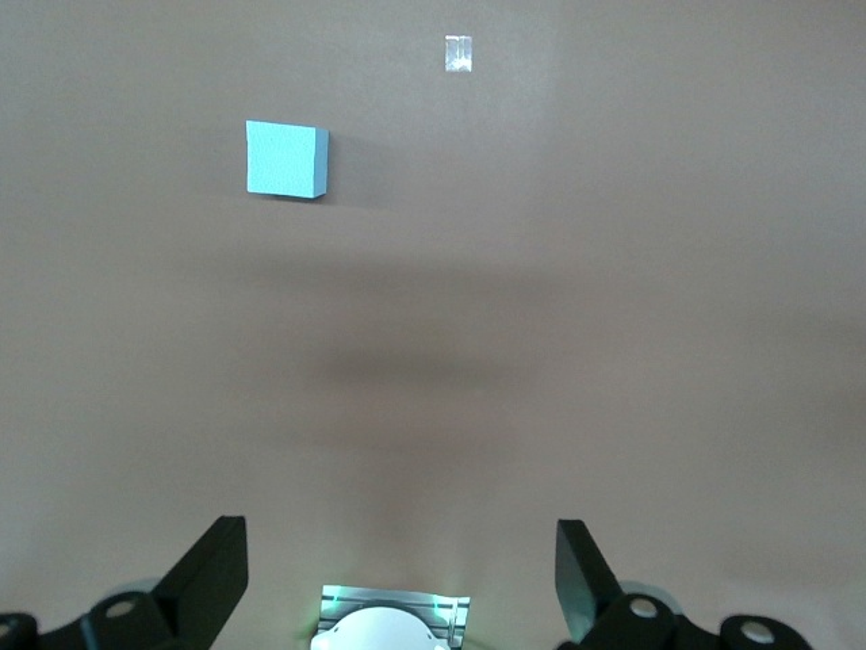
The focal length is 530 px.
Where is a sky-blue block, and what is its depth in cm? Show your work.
Position in the image: (287, 155)
Endpoints: (282, 195), (289, 125)
Apparent span = √((289 - 282)² + (195 - 125)²) = 70 px
True span ≈ 6.0 cm
Depth = focal length × true span / apparent span = 530 × 6.0 / 70 = 45.4 cm
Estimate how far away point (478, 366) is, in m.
0.59
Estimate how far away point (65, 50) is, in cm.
48.2
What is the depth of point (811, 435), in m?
0.63
